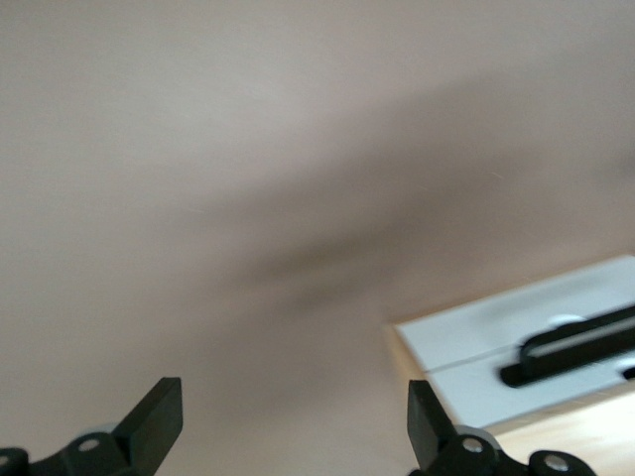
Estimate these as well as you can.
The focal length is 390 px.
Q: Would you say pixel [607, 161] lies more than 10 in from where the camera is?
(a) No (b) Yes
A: (b)
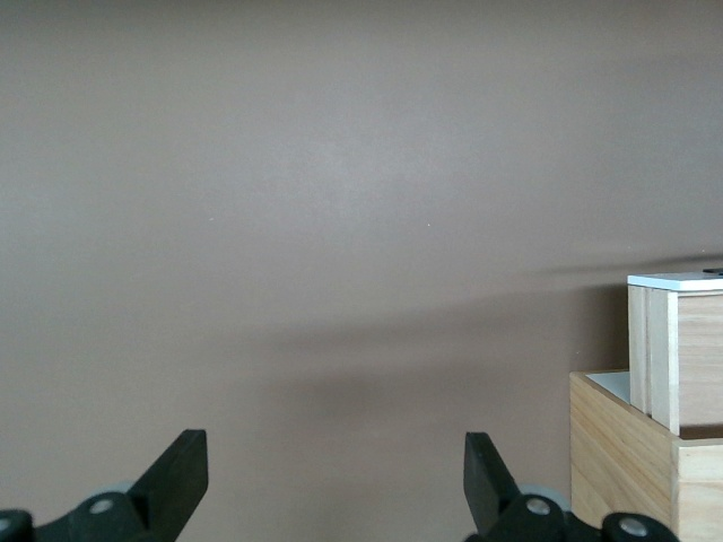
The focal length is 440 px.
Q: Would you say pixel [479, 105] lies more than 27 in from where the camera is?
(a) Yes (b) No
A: (b)
